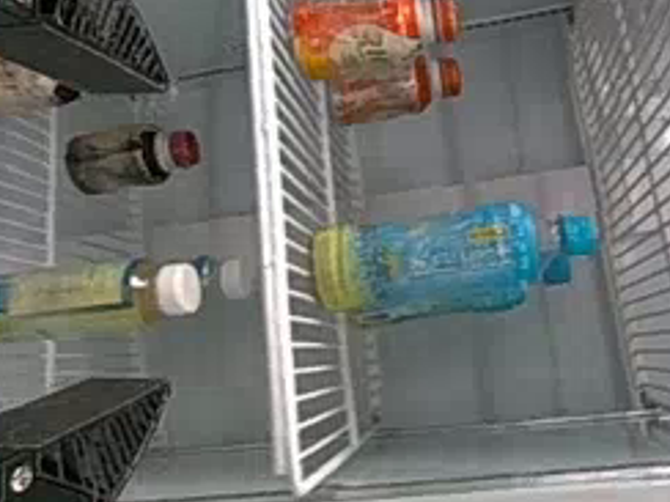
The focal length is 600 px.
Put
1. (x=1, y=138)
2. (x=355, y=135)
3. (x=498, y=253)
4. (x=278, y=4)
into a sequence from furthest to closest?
1. (x=355, y=135)
2. (x=1, y=138)
3. (x=278, y=4)
4. (x=498, y=253)

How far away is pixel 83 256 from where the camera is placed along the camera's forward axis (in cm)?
65.7

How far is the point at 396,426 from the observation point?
681 mm

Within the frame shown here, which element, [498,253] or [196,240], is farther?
[196,240]

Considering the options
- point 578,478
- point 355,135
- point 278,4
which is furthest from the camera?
point 355,135

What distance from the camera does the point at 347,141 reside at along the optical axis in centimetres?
71.0

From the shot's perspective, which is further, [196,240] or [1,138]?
[196,240]

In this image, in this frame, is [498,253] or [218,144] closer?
[498,253]

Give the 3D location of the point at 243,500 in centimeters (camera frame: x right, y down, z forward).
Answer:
(-5.2, 14.4, 35.2)

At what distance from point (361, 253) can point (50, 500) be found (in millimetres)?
316

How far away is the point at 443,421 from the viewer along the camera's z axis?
673mm

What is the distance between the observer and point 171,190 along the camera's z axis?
0.771m

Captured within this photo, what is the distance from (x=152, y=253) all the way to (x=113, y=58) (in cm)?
63.2

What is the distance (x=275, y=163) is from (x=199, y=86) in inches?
17.79

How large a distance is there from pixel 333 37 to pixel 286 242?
0.167 m

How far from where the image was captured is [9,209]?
0.566 metres

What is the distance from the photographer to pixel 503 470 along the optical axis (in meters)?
0.394

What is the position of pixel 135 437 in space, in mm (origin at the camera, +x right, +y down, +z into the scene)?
(-52, 49, 163)

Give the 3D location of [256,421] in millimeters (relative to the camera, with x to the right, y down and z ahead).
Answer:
(-89, 197, 708)

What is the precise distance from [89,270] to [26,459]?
1.261ft

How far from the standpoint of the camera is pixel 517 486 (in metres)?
0.337

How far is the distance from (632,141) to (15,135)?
570 mm

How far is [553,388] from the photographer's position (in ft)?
2.148
